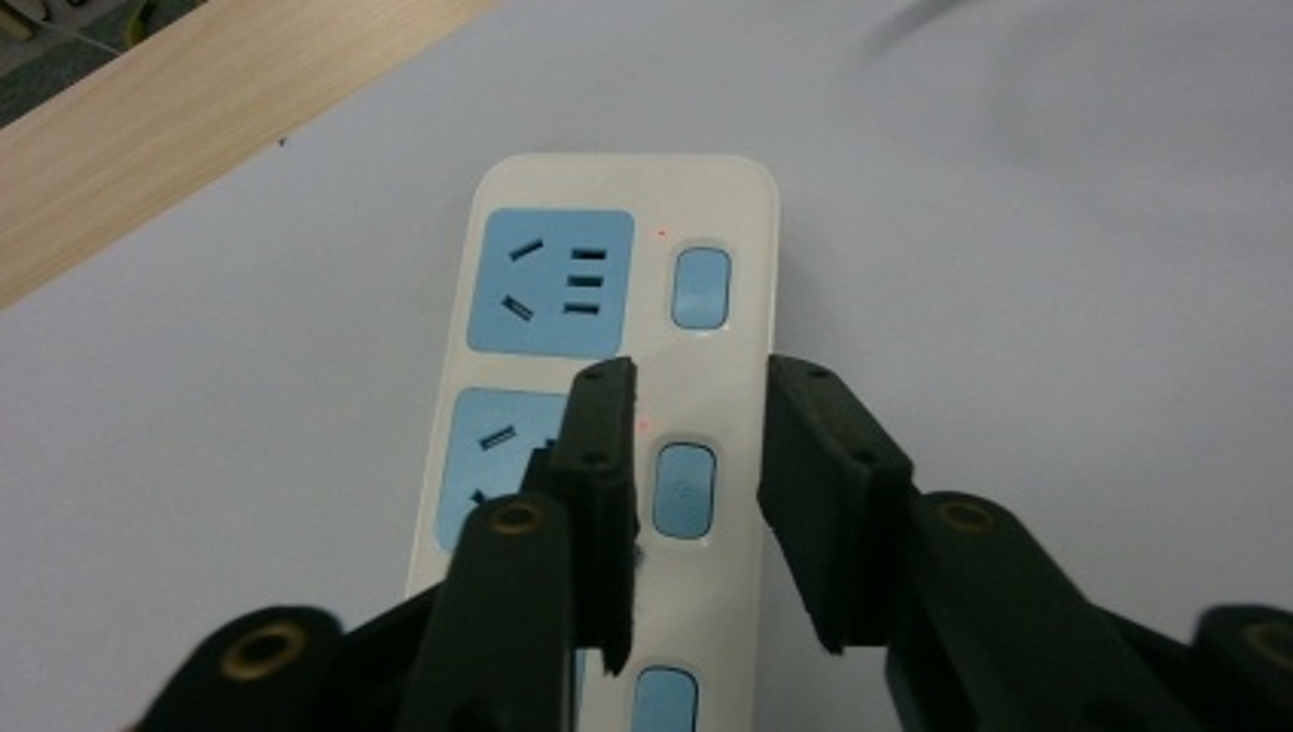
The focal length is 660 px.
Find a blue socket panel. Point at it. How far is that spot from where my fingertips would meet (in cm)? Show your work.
Where the fingertips would meet: at (702, 410), depth: about 11.4 cm
Blue socket panel: at (547, 282), depth: about 14.6 cm
Forward = object depth - fingertip depth = 14.6 - 11.4 = 3.2 cm
Right of the fingertips: about -3.1 cm
Down from the fingertips: about -2.6 cm
Straight-line distance = sqrt(forward^2 + right^2 + down^2) = sqrt(3.2^2 + (-3.1)^2 + (-2.6)^2) = 5.2 cm
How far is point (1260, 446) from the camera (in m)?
0.144
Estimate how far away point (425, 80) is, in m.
0.205
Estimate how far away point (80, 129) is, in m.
0.254
